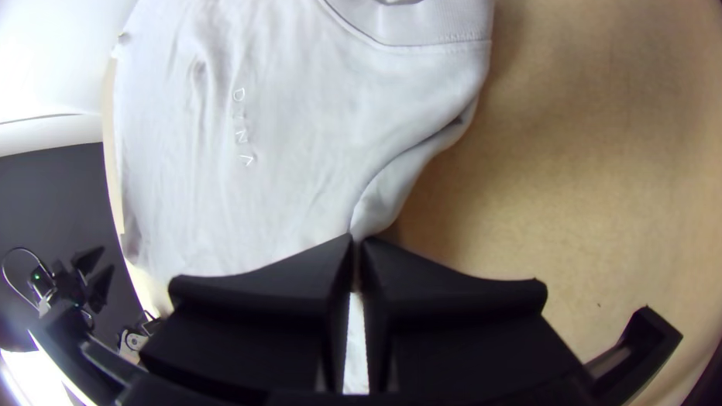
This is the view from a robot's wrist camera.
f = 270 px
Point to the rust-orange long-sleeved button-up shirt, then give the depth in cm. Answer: I'd need a view that shows the rust-orange long-sleeved button-up shirt, and this one doesn't.
What's the distance to the shirt at (297, 149) from the camera position? Answer: 15.1 centimetres.
